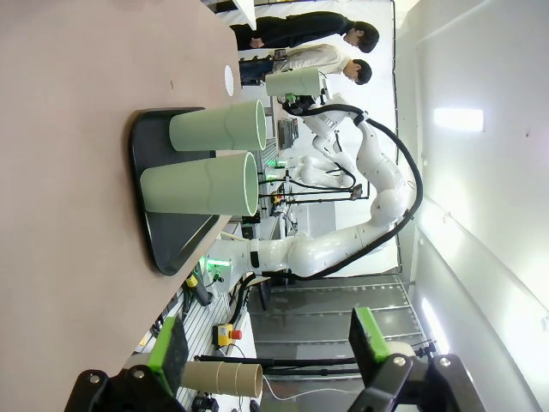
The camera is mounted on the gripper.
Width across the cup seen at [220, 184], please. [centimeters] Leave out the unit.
7.2
